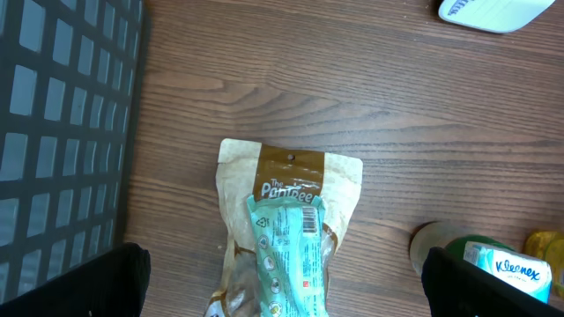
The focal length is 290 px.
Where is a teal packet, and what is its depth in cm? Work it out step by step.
Location: (286, 219)
Opposite edges: (256, 257), (321, 255)
Size in the image = sqrt((321 - 256)^2 + (257 - 255)^2) = 65 px
Physical size ≈ 6.0 cm
Distance = focal length * physical size / size in the image = 290 * 6.0 / 65 = 26.8 cm
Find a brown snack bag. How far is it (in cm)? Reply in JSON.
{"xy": [265, 171], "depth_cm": 29.2}
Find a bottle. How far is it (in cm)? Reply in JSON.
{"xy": [545, 242], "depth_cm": 29.2}
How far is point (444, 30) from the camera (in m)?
0.31
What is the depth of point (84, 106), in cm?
20.4
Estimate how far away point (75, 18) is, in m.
0.18
